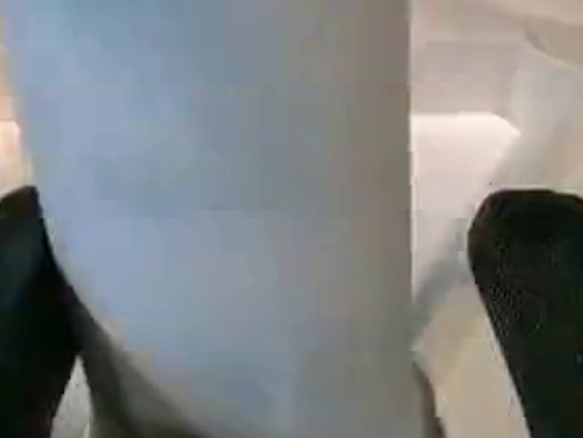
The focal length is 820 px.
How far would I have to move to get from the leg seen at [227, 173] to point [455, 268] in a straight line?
20.1 centimeters

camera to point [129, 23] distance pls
6.3 centimeters

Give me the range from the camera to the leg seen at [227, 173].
7.0 centimeters

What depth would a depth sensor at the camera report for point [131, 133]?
6.9 centimeters

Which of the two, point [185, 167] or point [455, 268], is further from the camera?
Point [455, 268]

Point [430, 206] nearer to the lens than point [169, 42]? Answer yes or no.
No

